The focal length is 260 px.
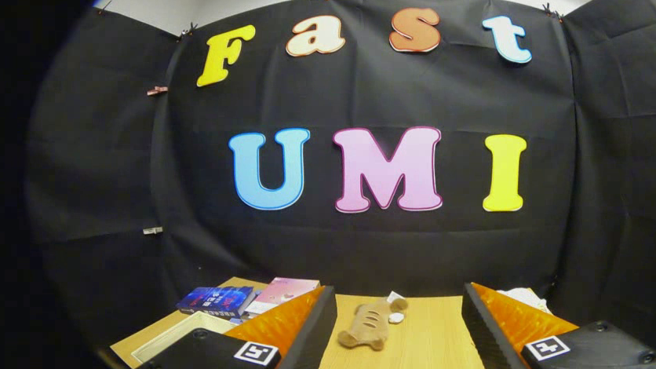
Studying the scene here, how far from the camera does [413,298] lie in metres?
0.756

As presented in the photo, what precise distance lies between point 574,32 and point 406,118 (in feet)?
3.199

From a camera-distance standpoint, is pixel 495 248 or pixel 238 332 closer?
pixel 238 332

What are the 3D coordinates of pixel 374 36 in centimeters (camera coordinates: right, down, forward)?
(14.1, -67.9, 86.3)

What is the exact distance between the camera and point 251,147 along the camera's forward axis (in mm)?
988

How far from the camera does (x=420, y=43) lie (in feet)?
2.722

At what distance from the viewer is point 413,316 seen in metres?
0.645

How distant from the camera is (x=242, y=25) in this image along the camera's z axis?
1.015 metres

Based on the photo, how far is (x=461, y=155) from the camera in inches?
30.99

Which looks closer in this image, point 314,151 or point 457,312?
point 457,312

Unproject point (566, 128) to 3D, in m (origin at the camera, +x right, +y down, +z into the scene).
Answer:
(0.907, -0.268, 0.663)

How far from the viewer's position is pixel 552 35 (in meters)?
0.646

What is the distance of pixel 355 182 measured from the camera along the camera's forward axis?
88.1 centimetres

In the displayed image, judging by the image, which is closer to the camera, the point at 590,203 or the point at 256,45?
the point at 590,203

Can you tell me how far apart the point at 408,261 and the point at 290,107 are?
0.782m

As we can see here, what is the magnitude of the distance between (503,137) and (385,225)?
564 mm

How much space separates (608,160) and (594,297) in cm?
61.3
